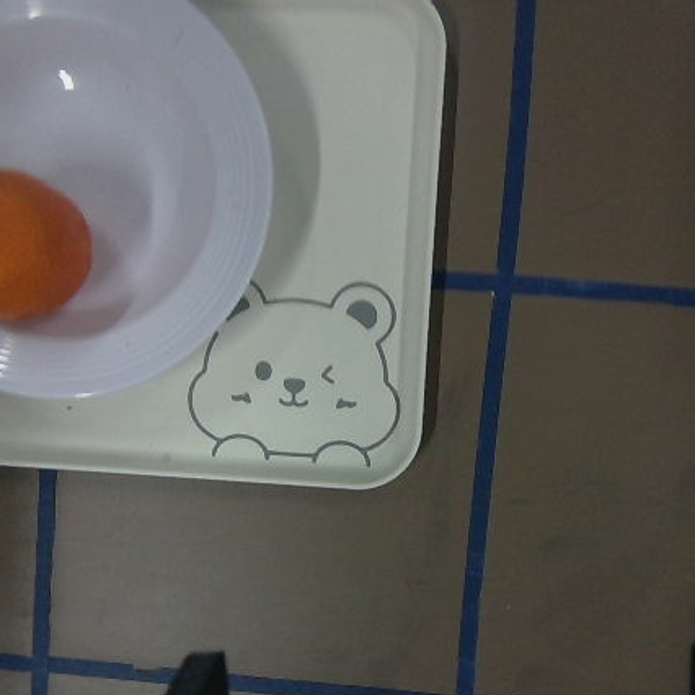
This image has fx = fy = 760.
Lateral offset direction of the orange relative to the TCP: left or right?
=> I'm going with left.
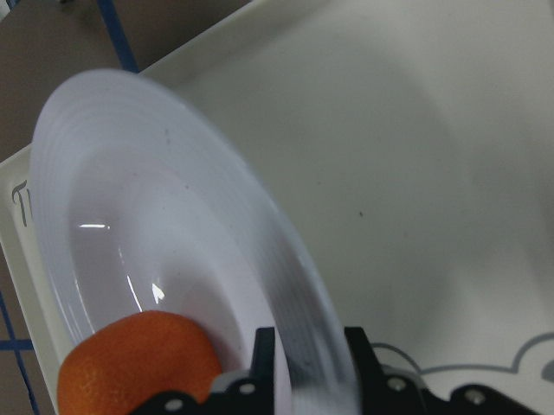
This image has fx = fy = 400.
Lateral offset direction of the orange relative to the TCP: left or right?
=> I'm going with left.
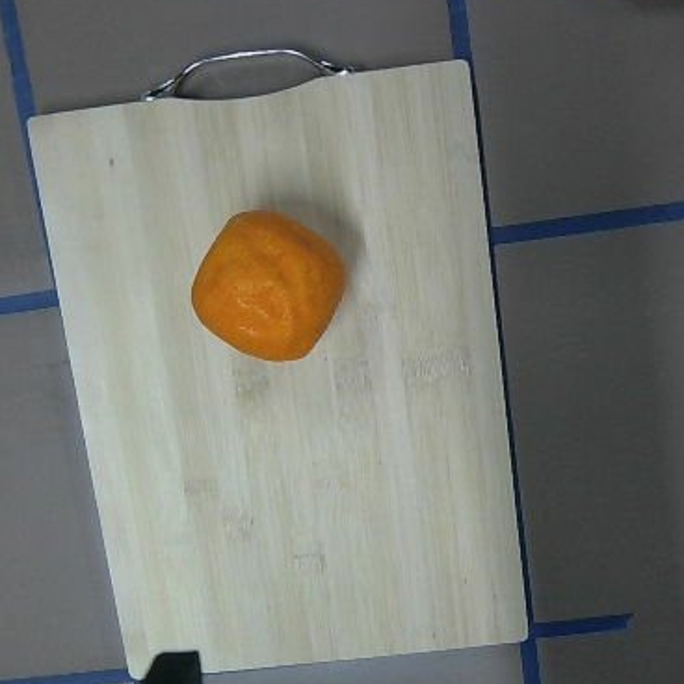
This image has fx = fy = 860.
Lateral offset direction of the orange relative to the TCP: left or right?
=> I'm going with left.
